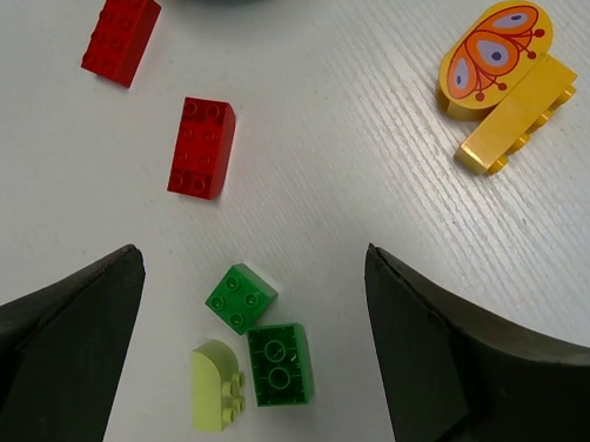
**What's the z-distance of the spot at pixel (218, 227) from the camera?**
31.1 centimetres

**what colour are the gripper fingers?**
Black or very dark grey

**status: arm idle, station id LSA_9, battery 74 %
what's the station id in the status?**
The station id is LSA_9.

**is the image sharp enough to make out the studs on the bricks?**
Yes, the studs are visible on several bricks, though the image is a little soft and grainy.

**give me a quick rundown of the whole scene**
Several toy building bricks are scattered on a pale surface, with two gripper fingers coming in from the lower edges. There are two red bricks at upper left, two green ones and a light yellow-green curved one at the bottom, and yellow pieces at upper right, one with a butterfly print. Part of a dark object is cut off at the top edge.

